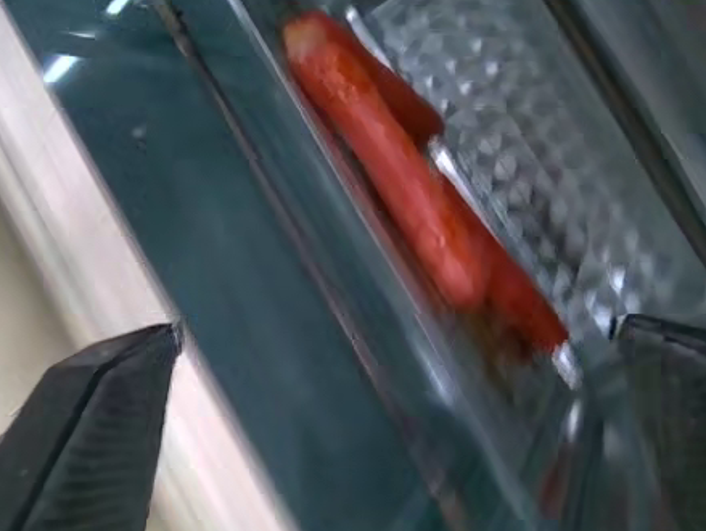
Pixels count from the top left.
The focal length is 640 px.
> Point to the silver sausage tray.
(545, 176)
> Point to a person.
The camera can't see the person from here.
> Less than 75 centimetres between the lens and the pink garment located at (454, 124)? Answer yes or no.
No pink garment in view, so I can't say.
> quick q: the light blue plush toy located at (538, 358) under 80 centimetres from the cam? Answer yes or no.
I don't see any light blue plush toy in this image.
> How much distance separates the camera from the spot at (364, 79)? Tell me briefly.
About 22.0 centimetres.
> Can you measure the spot at (510, 234) to the spot at (148, 358)? Tell me briefly.
About 29.8 centimetres apart.
